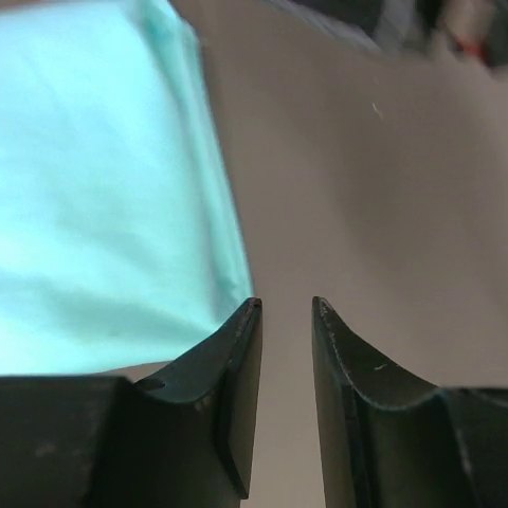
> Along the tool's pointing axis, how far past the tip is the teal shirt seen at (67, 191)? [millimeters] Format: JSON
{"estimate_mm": 73}
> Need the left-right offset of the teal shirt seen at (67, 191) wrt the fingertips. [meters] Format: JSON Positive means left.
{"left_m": 0.108}
